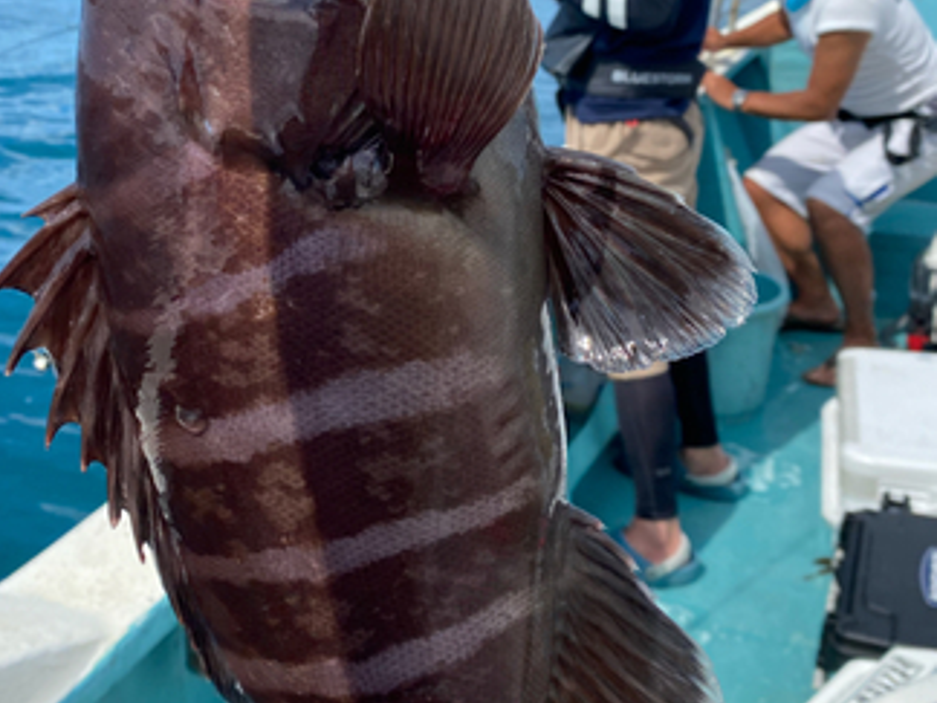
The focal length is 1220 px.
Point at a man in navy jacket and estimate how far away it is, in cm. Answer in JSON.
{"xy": [646, 59], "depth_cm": 244.5}
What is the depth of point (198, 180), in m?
0.974
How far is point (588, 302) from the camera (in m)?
1.068
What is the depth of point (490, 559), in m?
1.028
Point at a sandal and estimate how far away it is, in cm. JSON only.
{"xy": [663, 568], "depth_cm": 250.1}
